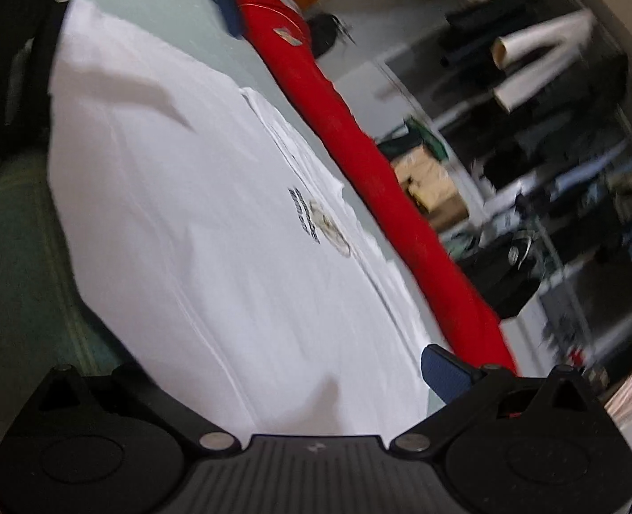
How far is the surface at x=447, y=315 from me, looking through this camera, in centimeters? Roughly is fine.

Estimated at 78cm.

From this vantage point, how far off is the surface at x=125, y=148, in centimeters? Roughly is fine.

The camera is 16cm from the surface at x=125, y=148.

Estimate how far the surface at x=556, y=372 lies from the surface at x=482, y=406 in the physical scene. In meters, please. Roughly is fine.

Roughly 0.03m in a straight line.

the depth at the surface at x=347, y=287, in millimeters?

Estimated at 327mm.

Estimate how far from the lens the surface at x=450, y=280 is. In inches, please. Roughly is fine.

About 31in.

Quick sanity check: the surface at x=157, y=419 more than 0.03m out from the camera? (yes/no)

Yes

